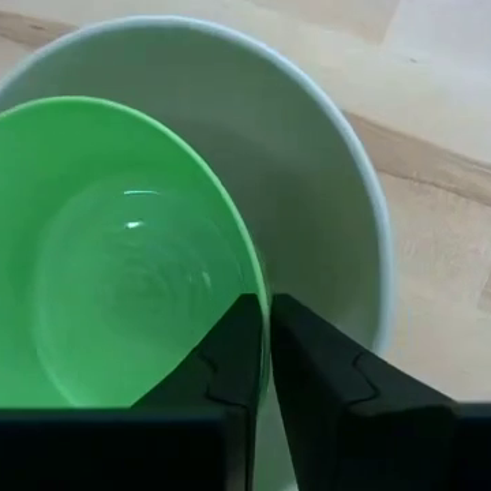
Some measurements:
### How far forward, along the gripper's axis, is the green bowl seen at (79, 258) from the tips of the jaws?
3.5 centimeters

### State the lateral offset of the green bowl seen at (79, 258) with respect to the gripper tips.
Left: 5.9 centimeters

